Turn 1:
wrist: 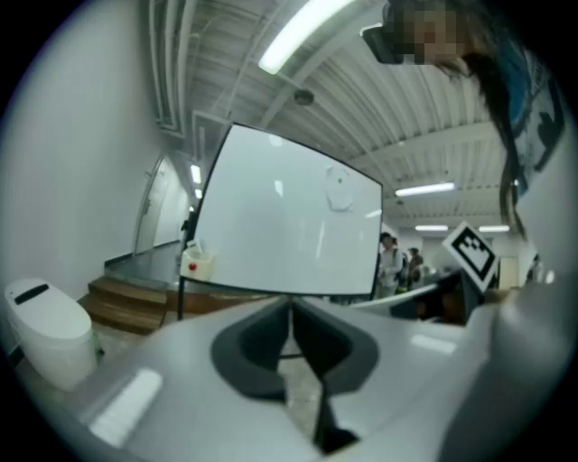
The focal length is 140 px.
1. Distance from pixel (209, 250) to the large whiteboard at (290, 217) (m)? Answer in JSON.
{"value_m": 0.445}
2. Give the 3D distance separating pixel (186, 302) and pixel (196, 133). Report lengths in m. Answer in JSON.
{"value_m": 2.709}
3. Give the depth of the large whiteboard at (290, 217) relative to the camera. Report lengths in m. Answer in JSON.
{"value_m": 0.738}
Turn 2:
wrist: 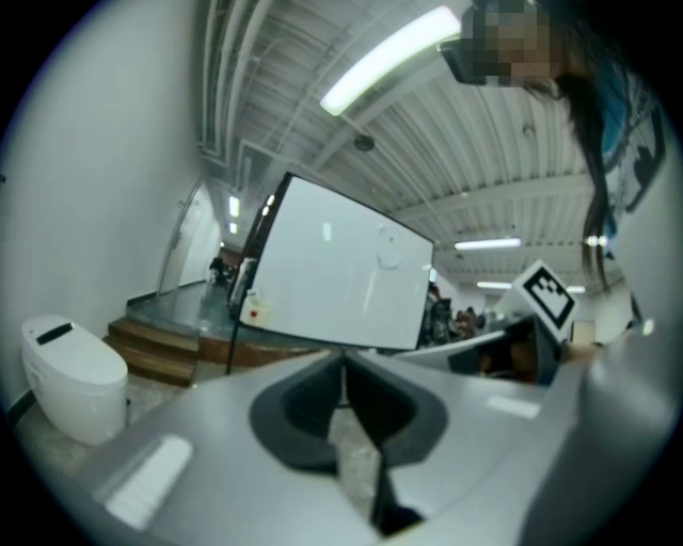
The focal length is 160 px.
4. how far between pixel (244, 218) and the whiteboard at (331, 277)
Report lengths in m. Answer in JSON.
{"value_m": 4.233}
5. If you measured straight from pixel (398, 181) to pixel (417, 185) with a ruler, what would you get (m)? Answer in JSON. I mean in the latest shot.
{"value_m": 0.319}
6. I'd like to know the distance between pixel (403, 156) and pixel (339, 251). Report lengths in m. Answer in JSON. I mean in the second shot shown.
{"value_m": 1.772}
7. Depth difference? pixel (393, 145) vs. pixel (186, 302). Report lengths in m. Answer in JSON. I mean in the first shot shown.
{"value_m": 0.363}
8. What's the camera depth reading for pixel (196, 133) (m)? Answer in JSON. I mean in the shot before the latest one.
{"value_m": 1.839}
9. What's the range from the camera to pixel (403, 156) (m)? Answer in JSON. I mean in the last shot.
{"value_m": 1.735}
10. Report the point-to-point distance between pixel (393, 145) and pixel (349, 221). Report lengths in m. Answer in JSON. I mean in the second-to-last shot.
{"value_m": 2.002}
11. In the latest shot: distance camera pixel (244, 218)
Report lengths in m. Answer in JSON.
{"value_m": 3.877}
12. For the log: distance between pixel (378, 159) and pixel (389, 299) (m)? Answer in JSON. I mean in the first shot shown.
{"value_m": 2.688}
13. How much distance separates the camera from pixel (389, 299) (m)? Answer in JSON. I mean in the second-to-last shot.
{"value_m": 0.093}
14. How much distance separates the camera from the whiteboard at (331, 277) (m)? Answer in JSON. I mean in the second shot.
{"value_m": 0.925}
